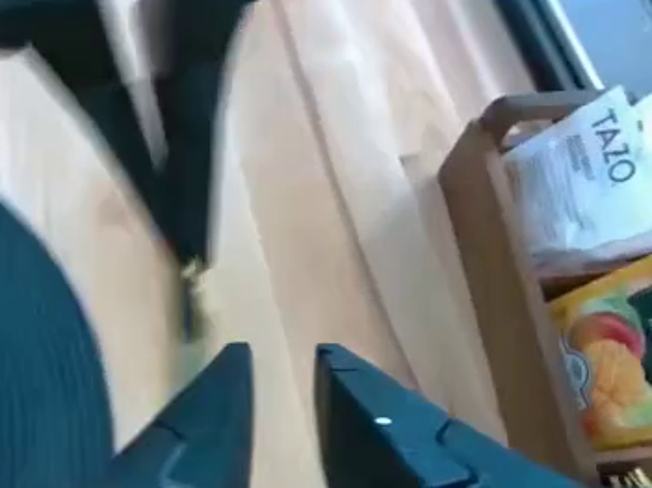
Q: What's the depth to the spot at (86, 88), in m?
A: 0.128 metres
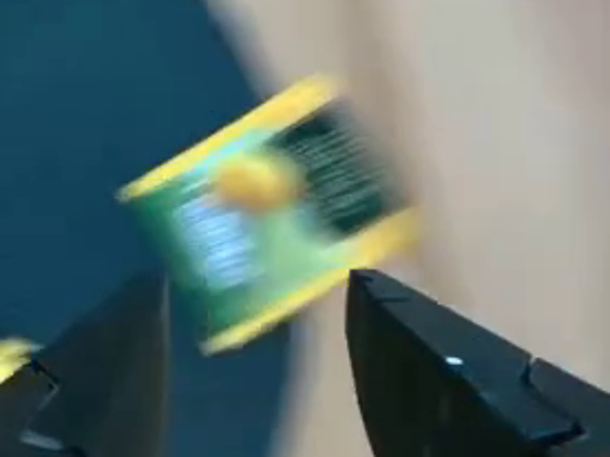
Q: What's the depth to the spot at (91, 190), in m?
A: 0.251 metres
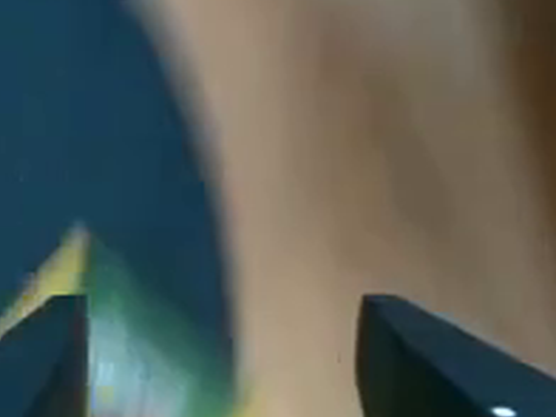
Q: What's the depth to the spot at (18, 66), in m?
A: 0.236 metres
